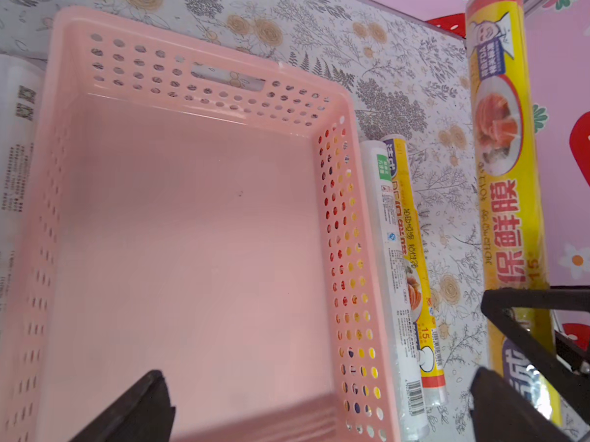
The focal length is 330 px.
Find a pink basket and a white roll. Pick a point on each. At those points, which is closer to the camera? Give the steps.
Pink basket: pixel (175, 270), depth ≈ 28.7 cm
White roll: pixel (391, 264), depth ≈ 35.1 cm
Depths: 28.7 < 35.1
Closer: pink basket
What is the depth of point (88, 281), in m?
0.255
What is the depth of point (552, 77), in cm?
63.7
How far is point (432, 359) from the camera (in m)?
0.350
